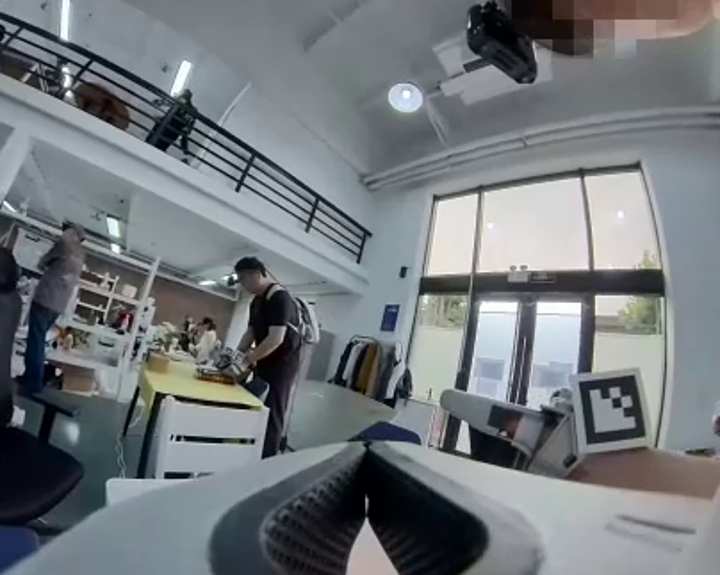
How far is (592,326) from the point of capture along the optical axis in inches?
104.60

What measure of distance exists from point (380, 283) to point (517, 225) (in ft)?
8.195

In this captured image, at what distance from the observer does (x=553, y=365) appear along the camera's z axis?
283.3 cm

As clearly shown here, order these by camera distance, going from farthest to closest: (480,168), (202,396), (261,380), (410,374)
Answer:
1. (480,168)
2. (410,374)
3. (261,380)
4. (202,396)

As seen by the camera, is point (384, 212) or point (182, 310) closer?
point (384, 212)

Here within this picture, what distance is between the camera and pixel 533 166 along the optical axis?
3668mm

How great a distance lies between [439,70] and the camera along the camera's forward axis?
368.6 centimetres

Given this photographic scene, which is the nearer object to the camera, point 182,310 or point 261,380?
point 261,380

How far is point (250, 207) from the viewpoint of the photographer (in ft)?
10.997

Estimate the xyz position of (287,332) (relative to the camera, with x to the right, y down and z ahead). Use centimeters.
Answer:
(-52.7, 32.0, 190.5)

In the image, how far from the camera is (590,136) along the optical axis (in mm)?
2941

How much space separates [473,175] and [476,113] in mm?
1212

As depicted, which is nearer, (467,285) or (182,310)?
(467,285)

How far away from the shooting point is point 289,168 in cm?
429.5

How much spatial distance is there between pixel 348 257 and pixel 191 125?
332.3 centimetres

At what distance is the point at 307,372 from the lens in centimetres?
462.6

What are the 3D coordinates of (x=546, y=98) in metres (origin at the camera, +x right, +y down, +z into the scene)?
(3.019, -3.201, 3.457)

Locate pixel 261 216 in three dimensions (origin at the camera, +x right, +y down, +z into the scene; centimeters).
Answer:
(-131.8, -96.7, 347.4)

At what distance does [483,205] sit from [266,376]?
168.10 inches

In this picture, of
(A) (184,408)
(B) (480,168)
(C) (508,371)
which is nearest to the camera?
(A) (184,408)

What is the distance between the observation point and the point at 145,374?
4.269 feet

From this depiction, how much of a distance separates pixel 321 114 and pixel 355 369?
4.574 m

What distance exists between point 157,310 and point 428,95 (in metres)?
7.956
